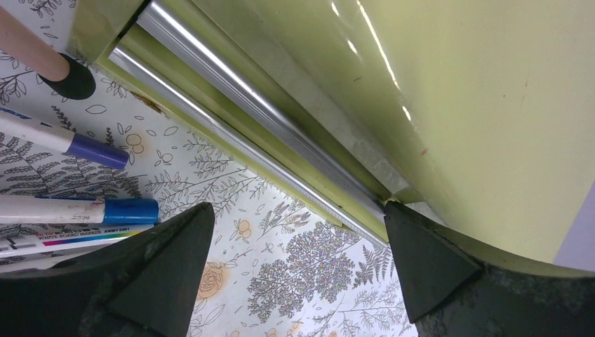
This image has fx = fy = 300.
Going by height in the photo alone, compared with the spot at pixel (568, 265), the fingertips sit higher.
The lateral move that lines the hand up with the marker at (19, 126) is 0.144 metres to the left.
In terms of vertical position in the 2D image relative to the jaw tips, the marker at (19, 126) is further up.
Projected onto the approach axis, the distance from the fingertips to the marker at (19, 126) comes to 0.035 metres.
